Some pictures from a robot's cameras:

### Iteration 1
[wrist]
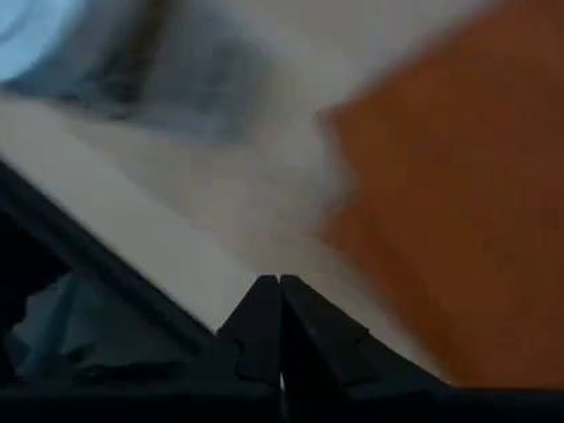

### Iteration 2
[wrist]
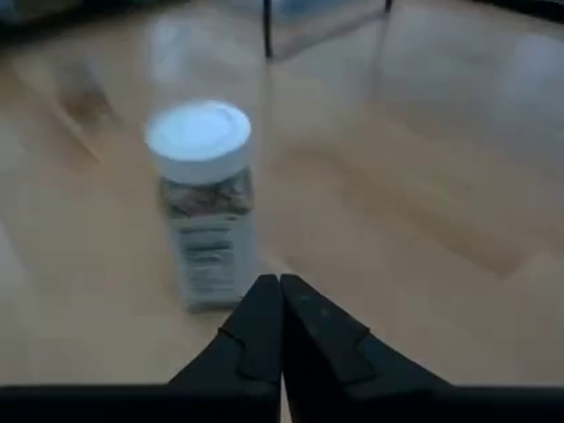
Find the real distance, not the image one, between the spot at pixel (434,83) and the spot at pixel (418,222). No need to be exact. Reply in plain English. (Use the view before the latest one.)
The distance is about 2 inches.

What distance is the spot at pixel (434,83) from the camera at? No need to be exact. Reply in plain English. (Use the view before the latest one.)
I'd estimate 6 inches.

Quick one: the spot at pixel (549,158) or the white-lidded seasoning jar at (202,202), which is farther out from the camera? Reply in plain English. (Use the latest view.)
The spot at pixel (549,158) is deeper.

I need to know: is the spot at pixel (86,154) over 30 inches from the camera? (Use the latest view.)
nope

